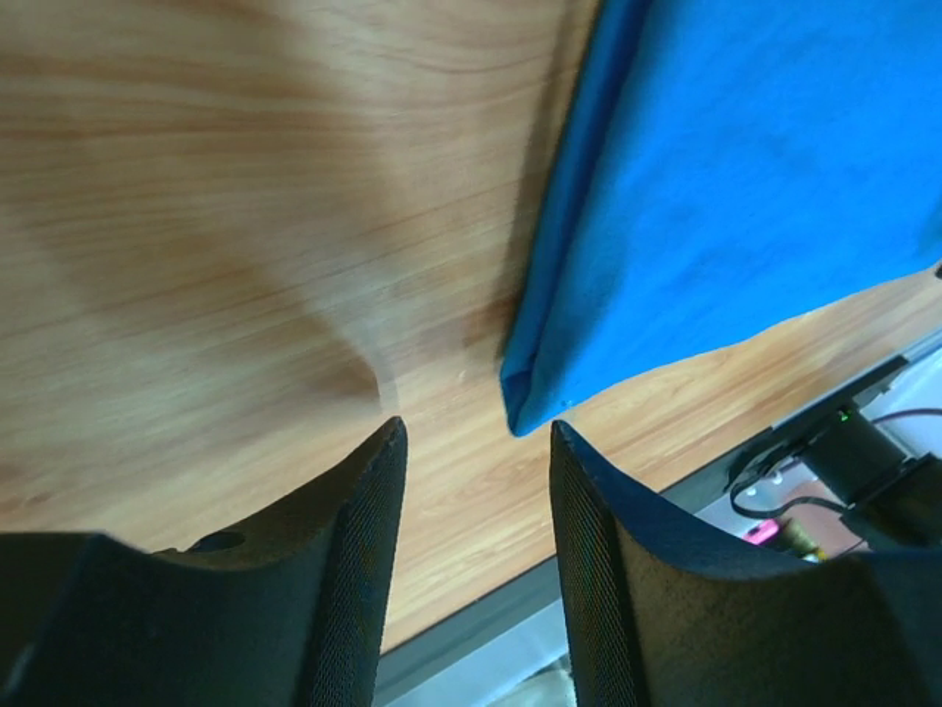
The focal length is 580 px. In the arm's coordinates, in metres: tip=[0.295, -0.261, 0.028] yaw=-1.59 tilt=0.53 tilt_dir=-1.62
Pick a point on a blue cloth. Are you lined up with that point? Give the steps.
Blue cloth: at (746, 177)
Spot straight below the gripper: (442, 385)
Error right in the image: about 0.078 m
Error up in the image: about 0.049 m
Image right, in the arm's axes = (cos(yaw), sin(yaw)) = (cos(-1.59), sin(-1.59)) = (-0.019, -1.000)
Image up, in the arm's axes = (-sin(yaw), cos(yaw)) = (1.000, -0.019)
Move = error right * image right + error up * image up = 0.078 * (-0.019, -1.000) + 0.049 * (1.000, -0.019) = (0.048, -0.079) m
Target = tip + move = (0.295, -0.261) + (0.048, -0.079) = (0.343, -0.340) m
Distance to move = sqrt(0.048^2 + (-0.079)^2) = 0.092 m
Lined up (within 0.02 m)? 0.092 >= 0.02, so no
